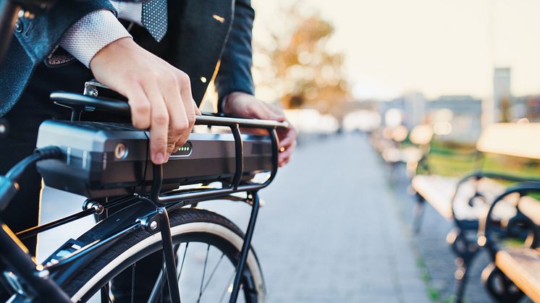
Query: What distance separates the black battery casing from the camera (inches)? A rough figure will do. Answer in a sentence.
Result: The black battery casing sits 36 in from the camera.
